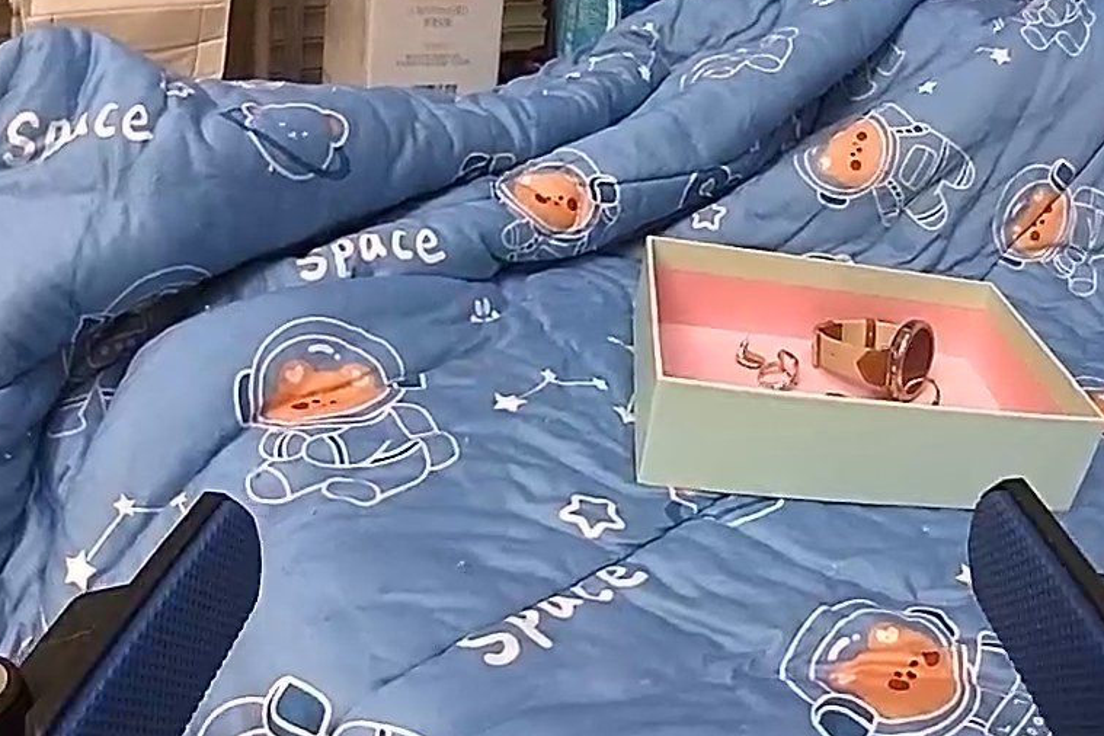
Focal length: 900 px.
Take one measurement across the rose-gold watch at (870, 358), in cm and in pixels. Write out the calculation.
Real size ≈ 6.2 cm
Opposite edges: (813, 357), (932, 361)
Apparent size = sqrt((932 - 813)^2 + (361 - 357)^2) = 119 px
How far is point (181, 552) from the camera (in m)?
0.09
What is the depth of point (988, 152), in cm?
54.8
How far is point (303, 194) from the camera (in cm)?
39.5
